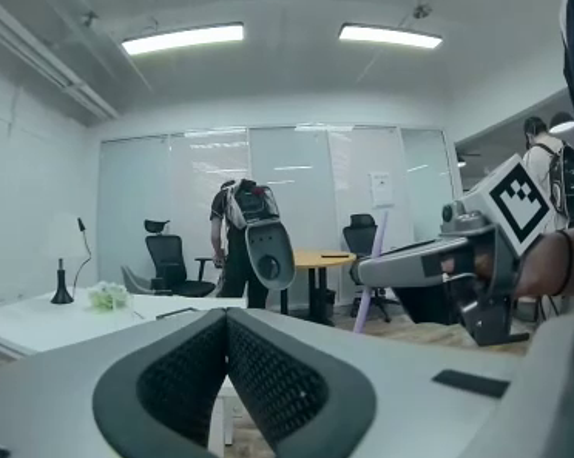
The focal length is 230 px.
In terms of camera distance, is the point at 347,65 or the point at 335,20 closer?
the point at 335,20

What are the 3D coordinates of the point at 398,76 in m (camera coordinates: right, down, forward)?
(1.975, -2.390, 3.352)

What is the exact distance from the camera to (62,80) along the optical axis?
4.812 ft

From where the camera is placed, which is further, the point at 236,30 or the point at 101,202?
the point at 101,202

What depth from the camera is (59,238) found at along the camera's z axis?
24.79 inches

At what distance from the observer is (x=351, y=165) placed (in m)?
3.199

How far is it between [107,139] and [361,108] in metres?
3.874

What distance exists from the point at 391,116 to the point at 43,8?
488.2 centimetres

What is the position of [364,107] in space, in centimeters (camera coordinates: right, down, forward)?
(123.6, -175.7, 324.8)

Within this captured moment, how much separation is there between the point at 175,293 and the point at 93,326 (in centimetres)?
167.0

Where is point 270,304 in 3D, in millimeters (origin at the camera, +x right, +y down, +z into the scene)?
(-173, 921, 2833)

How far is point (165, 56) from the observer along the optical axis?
100.24 inches

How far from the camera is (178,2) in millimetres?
1700

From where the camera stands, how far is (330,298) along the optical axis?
9.014 ft

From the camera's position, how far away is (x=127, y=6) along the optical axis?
1568 mm

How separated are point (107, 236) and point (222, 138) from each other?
2201mm

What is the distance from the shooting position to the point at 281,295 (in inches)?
100.39

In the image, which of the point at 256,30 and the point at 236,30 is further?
the point at 256,30

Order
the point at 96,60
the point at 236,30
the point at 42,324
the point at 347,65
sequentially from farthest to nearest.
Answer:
the point at 347,65, the point at 96,60, the point at 236,30, the point at 42,324

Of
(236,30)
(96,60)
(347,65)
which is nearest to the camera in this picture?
(236,30)

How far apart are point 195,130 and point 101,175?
1595mm

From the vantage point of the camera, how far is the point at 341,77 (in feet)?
10.467

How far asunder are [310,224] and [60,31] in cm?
419.6
